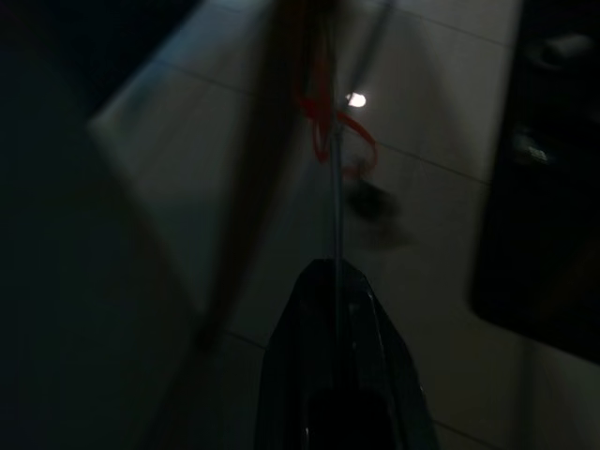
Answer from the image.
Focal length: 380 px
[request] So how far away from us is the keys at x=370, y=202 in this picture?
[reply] 86.9 cm
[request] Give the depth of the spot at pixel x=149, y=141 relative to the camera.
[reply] 90.3 cm
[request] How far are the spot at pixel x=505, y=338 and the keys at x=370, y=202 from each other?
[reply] 41.0 cm
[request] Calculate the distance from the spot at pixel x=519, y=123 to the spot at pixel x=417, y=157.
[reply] 32.3 cm
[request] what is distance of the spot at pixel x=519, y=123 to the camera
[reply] 99.9 cm
